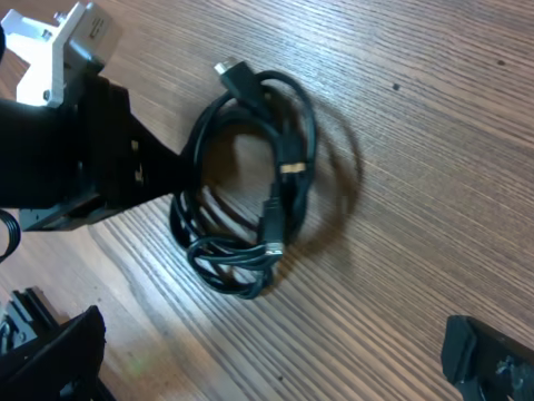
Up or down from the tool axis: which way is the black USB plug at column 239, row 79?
up
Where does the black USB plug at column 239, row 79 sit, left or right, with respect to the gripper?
left
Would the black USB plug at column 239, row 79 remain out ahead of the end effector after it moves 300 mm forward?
no
